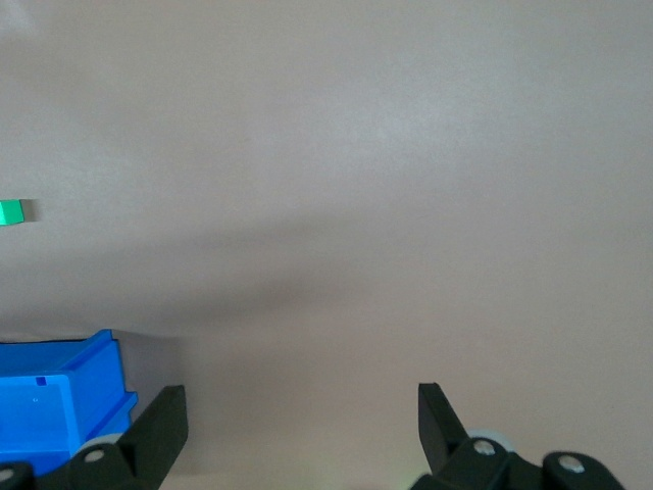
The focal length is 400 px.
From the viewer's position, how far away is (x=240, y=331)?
2.140ft

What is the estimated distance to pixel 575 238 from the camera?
0.604 m

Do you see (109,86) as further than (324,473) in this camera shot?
No

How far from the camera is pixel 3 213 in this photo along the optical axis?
589 millimetres

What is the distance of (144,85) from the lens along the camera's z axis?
0.582 m

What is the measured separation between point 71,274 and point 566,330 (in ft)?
2.665

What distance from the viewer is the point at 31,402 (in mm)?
664

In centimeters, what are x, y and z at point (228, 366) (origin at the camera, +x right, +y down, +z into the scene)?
(-17.1, 20.3, 66.6)

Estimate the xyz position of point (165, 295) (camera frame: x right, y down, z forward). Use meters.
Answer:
(-0.267, 0.080, 0.645)

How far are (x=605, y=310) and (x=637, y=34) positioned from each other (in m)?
0.406

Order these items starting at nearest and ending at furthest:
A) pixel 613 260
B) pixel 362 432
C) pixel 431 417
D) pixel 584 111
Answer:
pixel 431 417 < pixel 584 111 < pixel 613 260 < pixel 362 432

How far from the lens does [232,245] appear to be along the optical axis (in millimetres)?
625

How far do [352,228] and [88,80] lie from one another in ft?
1.489

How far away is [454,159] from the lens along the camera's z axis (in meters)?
0.588

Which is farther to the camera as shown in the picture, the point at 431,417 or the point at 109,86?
the point at 109,86

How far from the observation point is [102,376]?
1.980ft

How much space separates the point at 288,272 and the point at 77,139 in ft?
1.257
